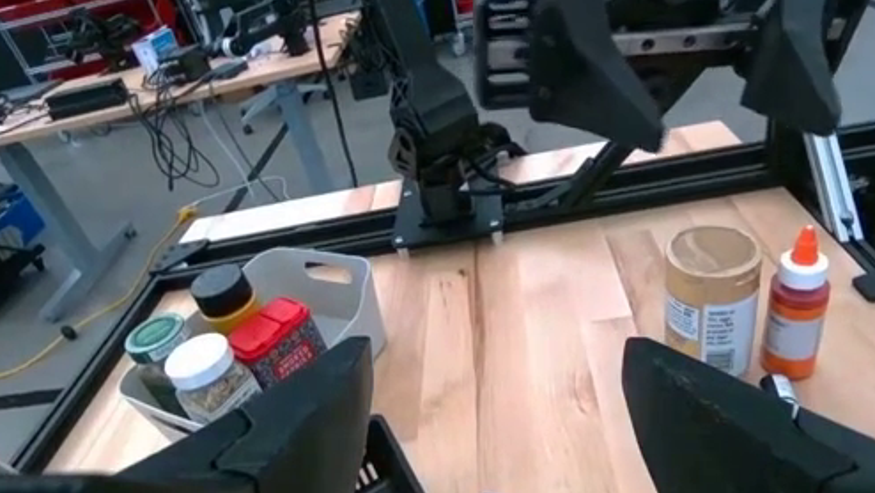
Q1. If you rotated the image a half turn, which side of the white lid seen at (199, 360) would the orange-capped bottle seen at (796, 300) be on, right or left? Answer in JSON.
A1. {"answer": "left"}

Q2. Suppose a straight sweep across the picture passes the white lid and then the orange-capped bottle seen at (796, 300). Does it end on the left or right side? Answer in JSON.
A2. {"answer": "right"}

